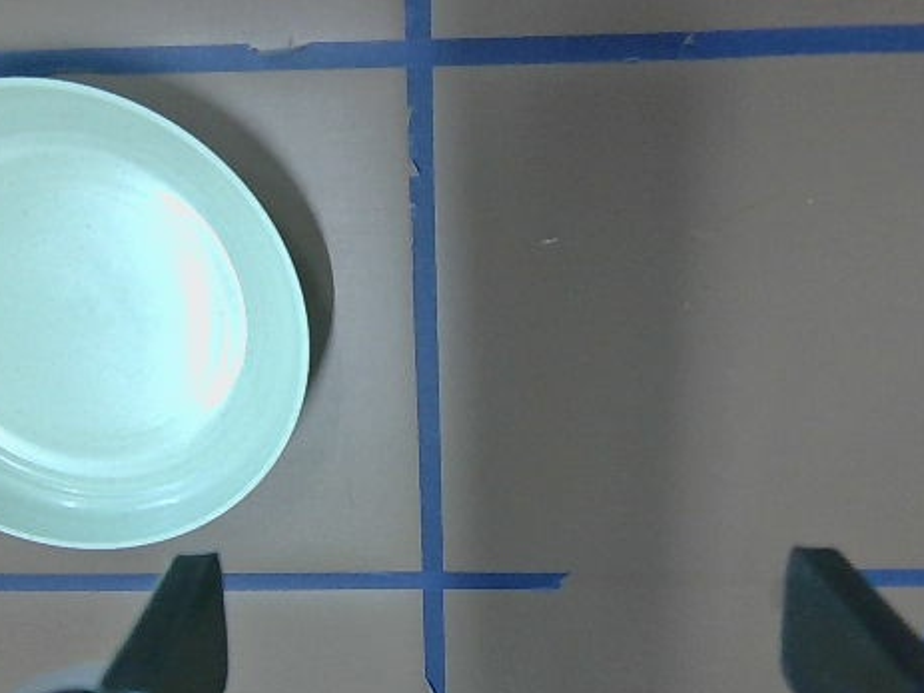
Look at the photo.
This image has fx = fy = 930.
wrist-cam TCP alignment to the plate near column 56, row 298 ... left 17.2 cm, up 1.2 cm
measured depth of the plate ... 38.3 cm
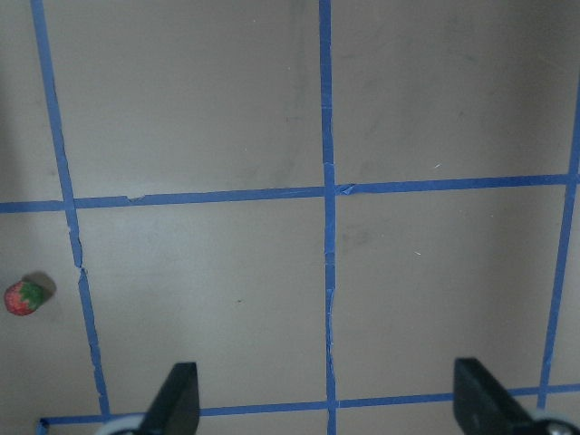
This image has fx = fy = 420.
measured depth of the red strawberry ... 38.3 cm
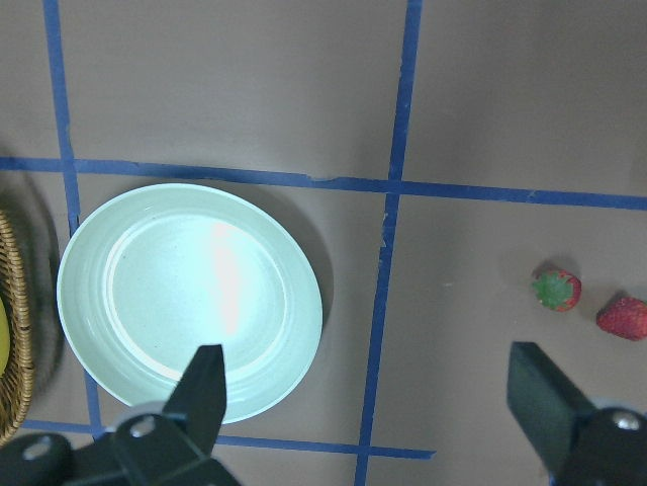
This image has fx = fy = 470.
measured depth of the plate near column 174, row 268 ... 36.0 cm
